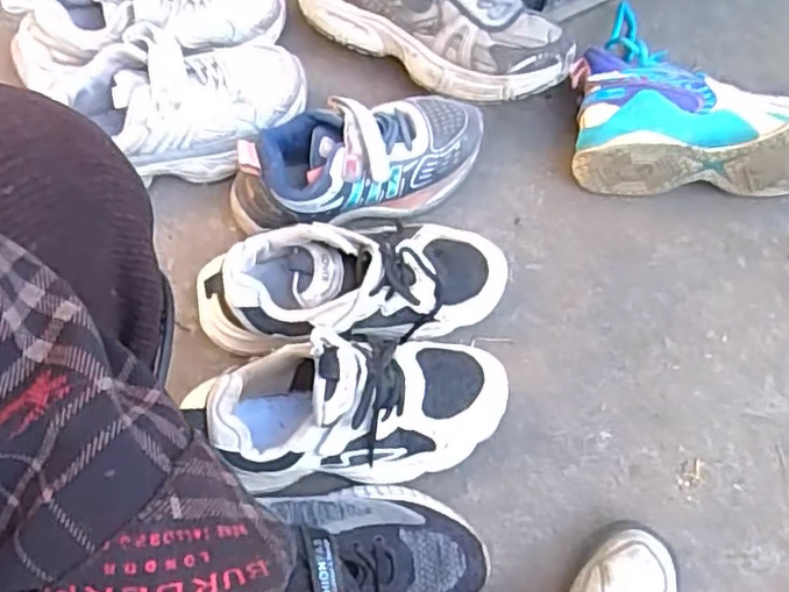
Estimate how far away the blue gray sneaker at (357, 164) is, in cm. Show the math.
Edges: (233, 173), (481, 147)
Real size across the view ≈ 20.8 cm
Apparent size = √((481 - 233)² + (173 - 147)²) = 249 px
Focal length ≈ 740 px
Distance from the camera = focal length × real size / apparent size = 740 × 20.8 / 249 = 61.8 cm
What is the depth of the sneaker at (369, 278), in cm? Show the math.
Edges: (195, 298), (508, 268)
Real size across the view ≈ 25.1 cm
Apparent size = √((508 - 195)² + (298 - 268)²) = 314 px
Distance from the camera = focal length × real size / apparent size = 740 × 25.1 / 314 = 59.2 cm
